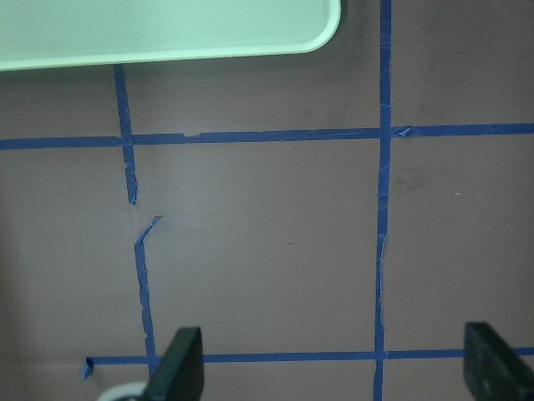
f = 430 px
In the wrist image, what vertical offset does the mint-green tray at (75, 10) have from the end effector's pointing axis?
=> up: 183 millimeters
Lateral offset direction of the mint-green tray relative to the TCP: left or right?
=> left
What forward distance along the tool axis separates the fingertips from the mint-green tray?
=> 236 millimeters
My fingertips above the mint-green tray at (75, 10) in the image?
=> no
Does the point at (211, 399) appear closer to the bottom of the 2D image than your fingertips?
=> yes
